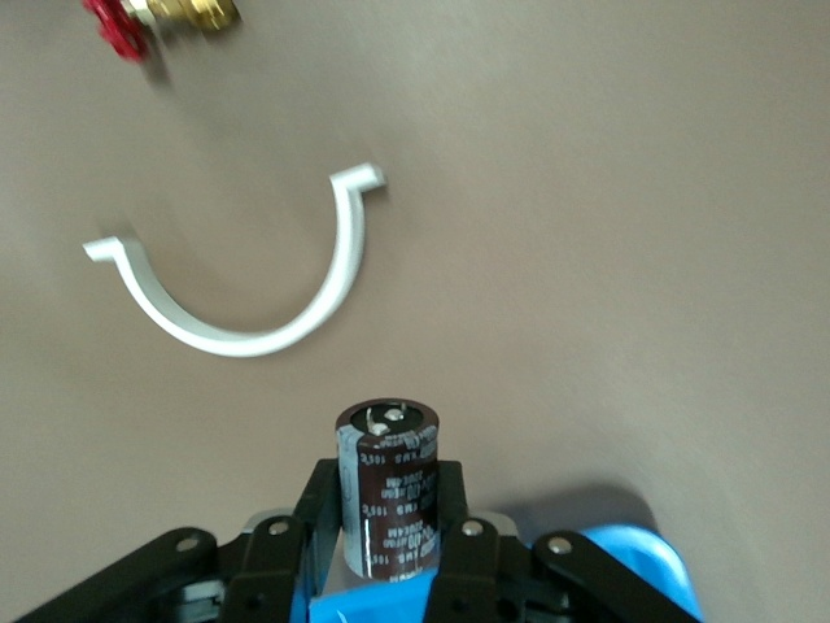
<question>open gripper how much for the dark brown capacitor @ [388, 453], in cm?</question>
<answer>3</answer>
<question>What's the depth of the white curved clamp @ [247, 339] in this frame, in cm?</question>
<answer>33</answer>
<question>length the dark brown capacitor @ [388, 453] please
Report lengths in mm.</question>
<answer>52</answer>
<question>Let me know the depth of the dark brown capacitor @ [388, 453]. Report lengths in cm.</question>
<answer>13</answer>
